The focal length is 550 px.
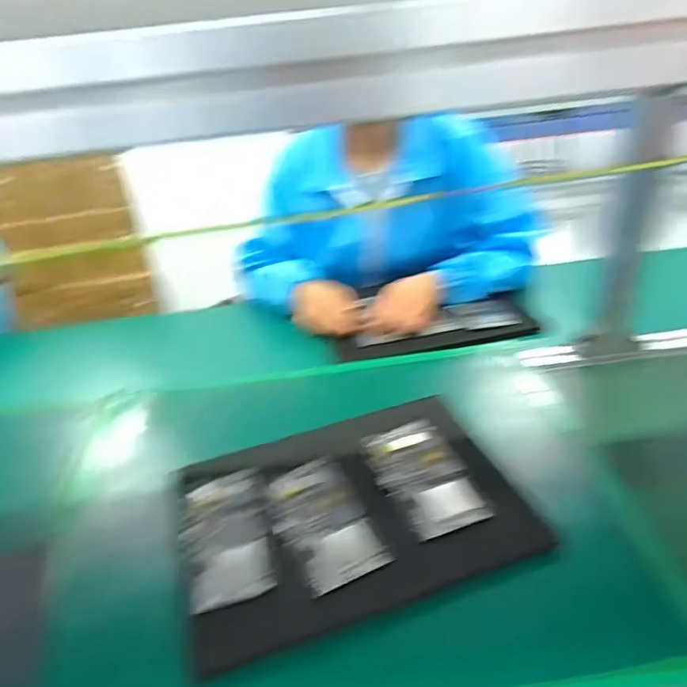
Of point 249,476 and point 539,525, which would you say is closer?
point 539,525

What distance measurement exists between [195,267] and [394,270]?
76.3cm

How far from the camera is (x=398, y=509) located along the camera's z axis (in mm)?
561

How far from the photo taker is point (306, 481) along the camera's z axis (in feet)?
1.95

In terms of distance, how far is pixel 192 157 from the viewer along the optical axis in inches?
55.05

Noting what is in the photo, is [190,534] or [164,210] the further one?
[164,210]

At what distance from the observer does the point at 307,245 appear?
3.242ft

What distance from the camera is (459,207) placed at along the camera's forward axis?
0.96 metres

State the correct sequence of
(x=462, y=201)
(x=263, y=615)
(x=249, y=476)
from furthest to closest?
(x=462, y=201)
(x=249, y=476)
(x=263, y=615)

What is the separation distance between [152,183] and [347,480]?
1.10m

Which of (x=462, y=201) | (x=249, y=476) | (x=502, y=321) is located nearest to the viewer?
(x=249, y=476)

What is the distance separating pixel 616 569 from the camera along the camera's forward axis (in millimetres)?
498

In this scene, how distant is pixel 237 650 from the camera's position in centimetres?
48.1

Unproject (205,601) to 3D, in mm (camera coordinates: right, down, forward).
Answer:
(-122, 228, 487)

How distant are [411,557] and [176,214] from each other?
3.883ft

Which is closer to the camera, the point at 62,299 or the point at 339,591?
the point at 339,591

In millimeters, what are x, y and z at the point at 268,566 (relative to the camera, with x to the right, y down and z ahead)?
(-70, 209, 515)

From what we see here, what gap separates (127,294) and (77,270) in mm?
148

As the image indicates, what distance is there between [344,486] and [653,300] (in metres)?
1.09

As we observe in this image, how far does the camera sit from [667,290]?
1.29 meters

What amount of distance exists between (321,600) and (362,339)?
0.44 m

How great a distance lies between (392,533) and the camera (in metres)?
0.54

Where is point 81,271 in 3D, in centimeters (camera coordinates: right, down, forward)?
(-67.9, -18.5, 142.1)
